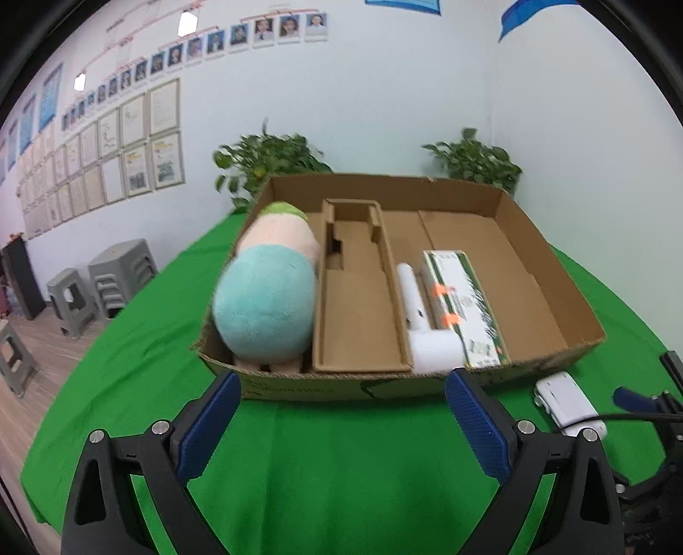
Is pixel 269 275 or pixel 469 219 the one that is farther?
pixel 469 219

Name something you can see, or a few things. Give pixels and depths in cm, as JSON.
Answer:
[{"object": "desk", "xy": [342, 461], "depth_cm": 19.0}]

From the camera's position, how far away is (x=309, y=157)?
3.411 ft

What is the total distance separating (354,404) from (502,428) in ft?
0.635

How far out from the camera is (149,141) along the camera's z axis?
101.0 cm

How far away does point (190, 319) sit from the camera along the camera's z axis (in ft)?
1.223

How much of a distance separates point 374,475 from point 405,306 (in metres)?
0.177

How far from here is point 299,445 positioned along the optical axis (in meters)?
0.202

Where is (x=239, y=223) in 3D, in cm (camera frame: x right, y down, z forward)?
(-34.1, -24.5, 81.6)

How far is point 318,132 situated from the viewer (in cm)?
107.5

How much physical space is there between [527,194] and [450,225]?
777mm

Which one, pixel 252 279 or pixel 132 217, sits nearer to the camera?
pixel 252 279

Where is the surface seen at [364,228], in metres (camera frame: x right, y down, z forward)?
(0.036, -0.102, 0.383)

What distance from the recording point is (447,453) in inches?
7.62

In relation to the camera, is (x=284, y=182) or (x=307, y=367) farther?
(x=284, y=182)

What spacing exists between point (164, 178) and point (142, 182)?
0.597 ft

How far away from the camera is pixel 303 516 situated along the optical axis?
0.473 ft

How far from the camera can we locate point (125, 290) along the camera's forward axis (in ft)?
3.143
